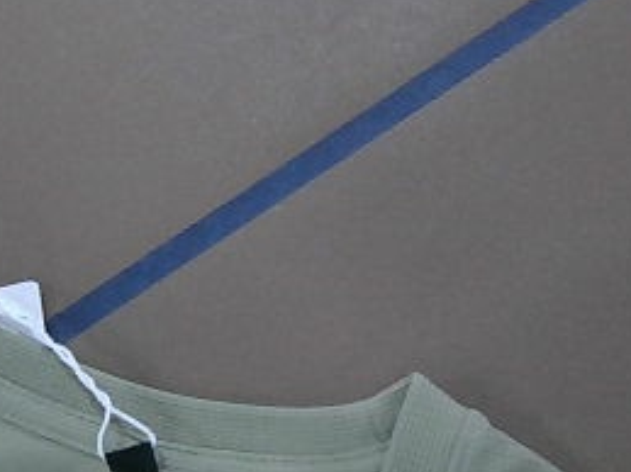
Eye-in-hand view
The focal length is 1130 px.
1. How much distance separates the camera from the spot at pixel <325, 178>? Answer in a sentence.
The camera sees the spot at pixel <325, 178> at a depth of 36cm.
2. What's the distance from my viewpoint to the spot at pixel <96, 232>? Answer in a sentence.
Measured from the camera, the spot at pixel <96, 232> is 37cm away.
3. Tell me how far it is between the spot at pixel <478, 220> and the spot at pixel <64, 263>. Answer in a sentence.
Taking depth into account, the spot at pixel <478, 220> and the spot at pixel <64, 263> are 13cm apart.
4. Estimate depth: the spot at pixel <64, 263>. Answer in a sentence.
The z-distance from the camera to the spot at pixel <64, 263> is 37cm.
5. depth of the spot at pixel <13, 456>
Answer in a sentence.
The spot at pixel <13, 456> has a depth from the camera of 35cm.
